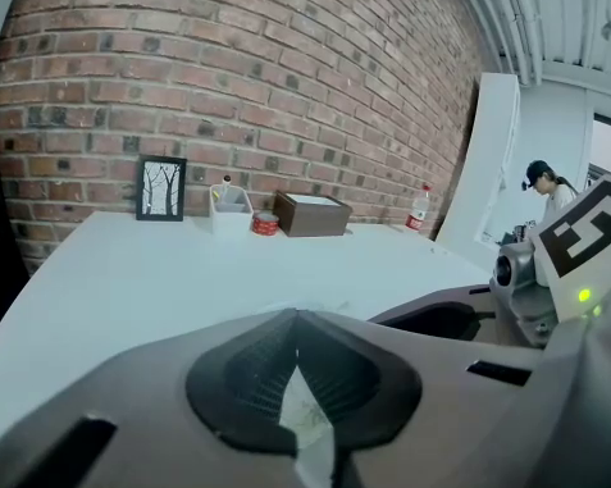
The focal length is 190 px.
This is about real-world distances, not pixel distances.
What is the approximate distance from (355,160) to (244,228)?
46.9 cm

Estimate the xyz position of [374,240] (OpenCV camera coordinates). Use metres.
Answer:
(0.235, -0.010, 0.642)

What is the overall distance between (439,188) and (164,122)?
1434 mm

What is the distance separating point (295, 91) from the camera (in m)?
0.423

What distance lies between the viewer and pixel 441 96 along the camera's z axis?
2.350 ft

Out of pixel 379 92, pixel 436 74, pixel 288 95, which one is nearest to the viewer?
pixel 288 95

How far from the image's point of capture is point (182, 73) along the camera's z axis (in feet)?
0.909

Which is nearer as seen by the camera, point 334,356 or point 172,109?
point 334,356

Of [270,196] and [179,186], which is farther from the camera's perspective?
[270,196]

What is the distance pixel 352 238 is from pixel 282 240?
244 millimetres

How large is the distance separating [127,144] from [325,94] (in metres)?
0.544

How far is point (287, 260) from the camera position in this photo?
15.89 inches

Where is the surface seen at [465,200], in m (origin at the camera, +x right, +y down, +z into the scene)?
(1.064, -0.253, 1.062)

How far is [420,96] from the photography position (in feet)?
2.122

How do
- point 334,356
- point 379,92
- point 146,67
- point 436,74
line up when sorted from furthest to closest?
1. point 436,74
2. point 379,92
3. point 146,67
4. point 334,356

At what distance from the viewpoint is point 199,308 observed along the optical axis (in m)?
0.238

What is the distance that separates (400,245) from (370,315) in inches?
16.87

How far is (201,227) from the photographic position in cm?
42.2

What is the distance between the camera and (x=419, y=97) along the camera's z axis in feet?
2.122

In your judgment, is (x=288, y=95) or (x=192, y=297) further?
(x=288, y=95)

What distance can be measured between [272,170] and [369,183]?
41.9cm

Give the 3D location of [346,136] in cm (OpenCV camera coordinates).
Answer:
(14.1, -35.3, 57.3)

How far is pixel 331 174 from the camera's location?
62.1cm
